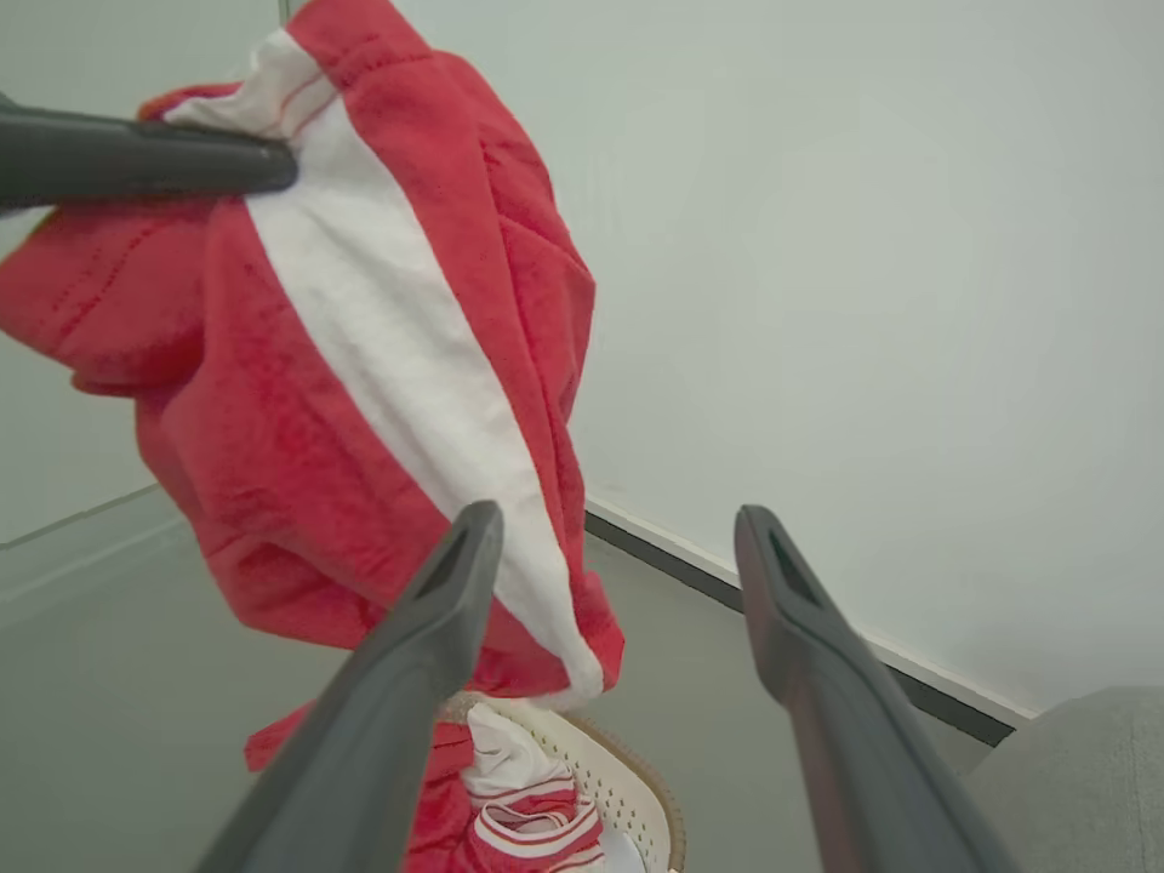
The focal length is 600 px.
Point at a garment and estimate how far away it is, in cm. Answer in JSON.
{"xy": [332, 325], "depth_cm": 13.1}
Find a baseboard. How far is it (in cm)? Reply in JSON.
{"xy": [963, 705], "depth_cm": 71.5}
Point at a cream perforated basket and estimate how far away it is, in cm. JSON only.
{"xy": [612, 774], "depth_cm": 50.9}
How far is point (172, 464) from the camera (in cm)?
14.8
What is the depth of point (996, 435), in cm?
58.4
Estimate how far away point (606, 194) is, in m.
0.713
